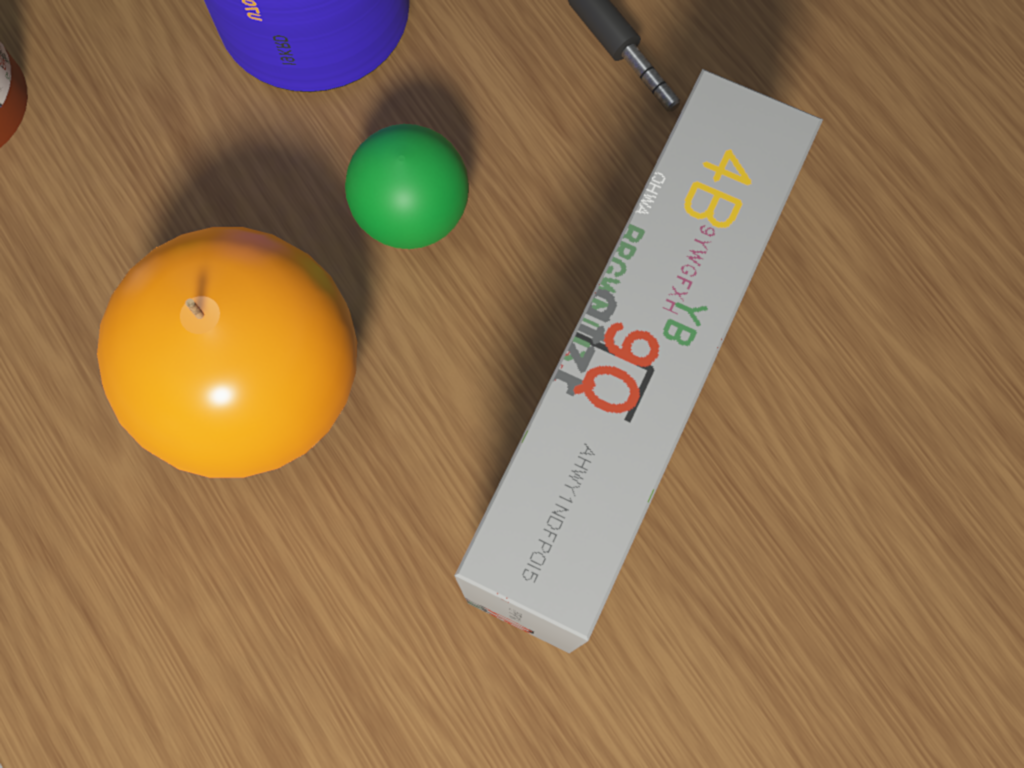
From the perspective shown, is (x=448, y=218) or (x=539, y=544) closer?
(x=539, y=544)

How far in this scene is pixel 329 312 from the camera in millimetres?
335

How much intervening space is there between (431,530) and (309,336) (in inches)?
3.36

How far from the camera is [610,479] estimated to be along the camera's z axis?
0.930 feet

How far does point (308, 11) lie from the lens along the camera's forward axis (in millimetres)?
365

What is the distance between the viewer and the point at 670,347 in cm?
29.3

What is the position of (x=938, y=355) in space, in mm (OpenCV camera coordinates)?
(151, -10, 389)

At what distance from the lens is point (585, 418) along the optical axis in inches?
11.34

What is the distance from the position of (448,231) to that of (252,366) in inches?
3.78

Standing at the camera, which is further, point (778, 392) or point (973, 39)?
point (973, 39)

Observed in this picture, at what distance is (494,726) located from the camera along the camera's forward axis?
1.167 ft

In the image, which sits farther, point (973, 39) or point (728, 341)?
point (973, 39)

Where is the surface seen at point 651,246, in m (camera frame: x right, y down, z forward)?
(0.038, -0.037, 0.301)

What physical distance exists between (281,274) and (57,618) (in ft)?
0.466

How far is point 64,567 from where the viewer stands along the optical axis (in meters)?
0.369

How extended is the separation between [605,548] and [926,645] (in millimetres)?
147

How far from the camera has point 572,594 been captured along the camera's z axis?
0.905ft
